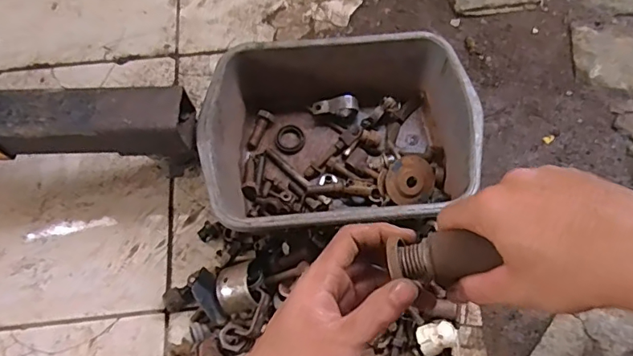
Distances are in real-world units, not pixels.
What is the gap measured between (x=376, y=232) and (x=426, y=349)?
328 mm

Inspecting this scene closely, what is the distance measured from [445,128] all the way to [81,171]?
1.743ft

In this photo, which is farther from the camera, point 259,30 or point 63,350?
point 259,30

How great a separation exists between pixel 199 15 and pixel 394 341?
60.7cm

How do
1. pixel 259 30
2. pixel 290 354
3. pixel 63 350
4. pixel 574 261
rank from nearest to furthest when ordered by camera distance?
pixel 574 261 → pixel 290 354 → pixel 63 350 → pixel 259 30

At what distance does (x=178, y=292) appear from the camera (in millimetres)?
658

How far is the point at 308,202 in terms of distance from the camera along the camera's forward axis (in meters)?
0.694

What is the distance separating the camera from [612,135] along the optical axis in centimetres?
71.6

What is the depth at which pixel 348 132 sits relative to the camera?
739 mm

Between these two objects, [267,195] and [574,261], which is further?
[267,195]

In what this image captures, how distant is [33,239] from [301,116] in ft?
1.327

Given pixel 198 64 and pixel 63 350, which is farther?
pixel 198 64

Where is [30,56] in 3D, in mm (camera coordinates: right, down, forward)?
(-456, -196, 834)

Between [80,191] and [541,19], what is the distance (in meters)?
0.767

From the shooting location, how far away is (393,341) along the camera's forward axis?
0.627m

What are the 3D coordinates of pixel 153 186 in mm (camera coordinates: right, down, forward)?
(-232, 12, 738)

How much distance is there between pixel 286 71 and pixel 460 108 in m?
0.246

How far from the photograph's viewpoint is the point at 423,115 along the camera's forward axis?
2.437ft

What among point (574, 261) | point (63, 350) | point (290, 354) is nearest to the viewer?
point (574, 261)

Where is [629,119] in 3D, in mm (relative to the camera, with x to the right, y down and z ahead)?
(474, -89, 721)

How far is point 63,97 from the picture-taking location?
0.612 m

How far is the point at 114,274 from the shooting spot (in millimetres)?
695

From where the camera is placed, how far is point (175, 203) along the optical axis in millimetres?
723
